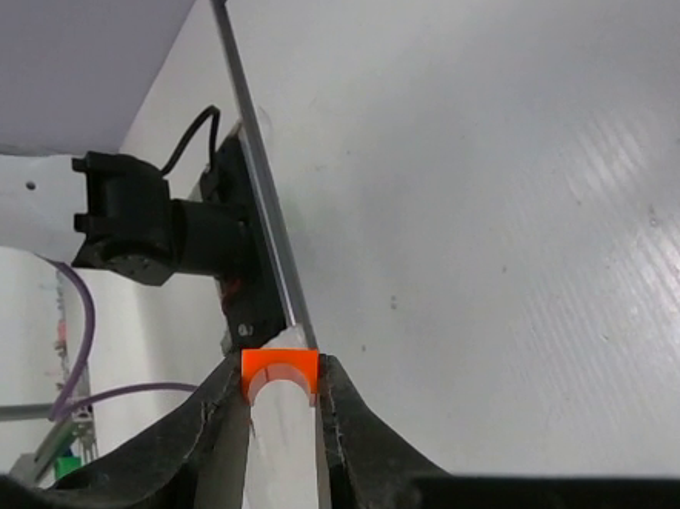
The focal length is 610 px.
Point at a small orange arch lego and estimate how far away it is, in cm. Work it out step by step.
Pixel: (263, 365)
Endpoints: (242, 377), (317, 377)
Size in pixels = 317 - 242 = 75 px
True size: about 1.6 cm
Depth = focal length * true size / size in pixels = 610 * 1.6 / 75 = 13.0 cm
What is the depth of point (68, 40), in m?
0.656
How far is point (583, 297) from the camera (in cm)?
27.9
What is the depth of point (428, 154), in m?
0.366
